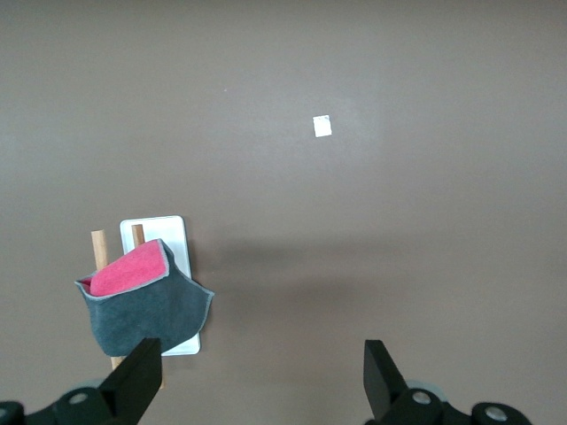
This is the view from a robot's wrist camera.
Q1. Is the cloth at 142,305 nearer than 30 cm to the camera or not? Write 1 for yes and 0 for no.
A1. 0

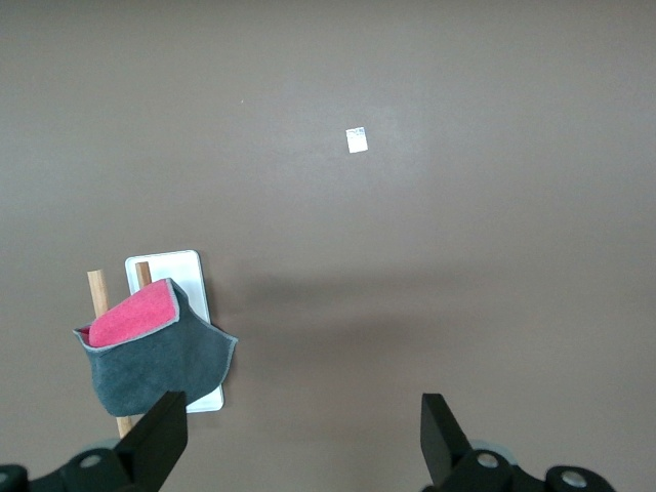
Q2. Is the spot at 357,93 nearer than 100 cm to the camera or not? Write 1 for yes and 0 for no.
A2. 1

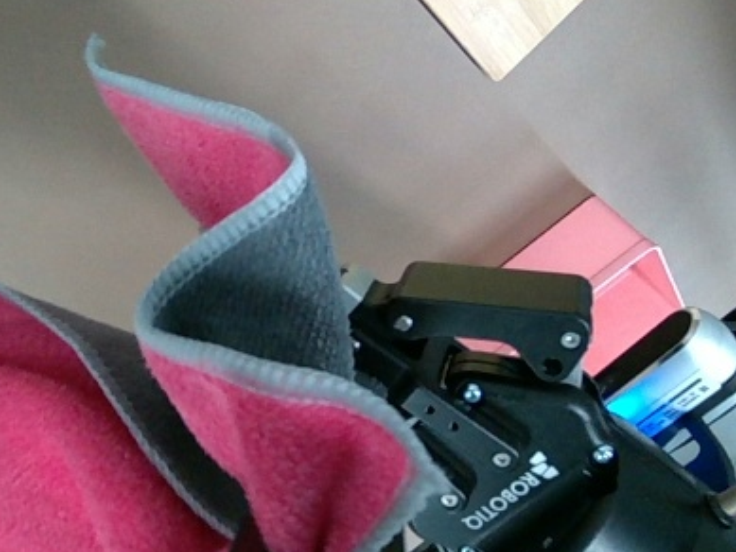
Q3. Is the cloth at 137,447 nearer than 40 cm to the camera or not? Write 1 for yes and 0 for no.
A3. 1

